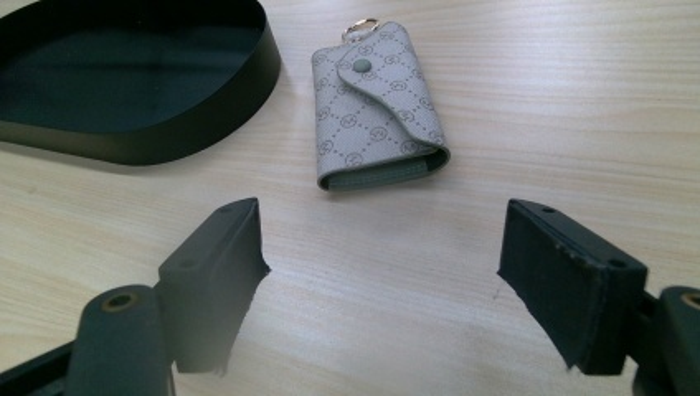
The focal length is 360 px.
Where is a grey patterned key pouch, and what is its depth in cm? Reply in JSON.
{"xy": [380, 136], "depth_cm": 17.5}
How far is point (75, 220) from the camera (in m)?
0.207
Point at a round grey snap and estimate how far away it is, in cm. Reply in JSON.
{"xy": [364, 65], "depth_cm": 19.6}
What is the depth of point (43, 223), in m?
0.210
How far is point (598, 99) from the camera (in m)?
0.190
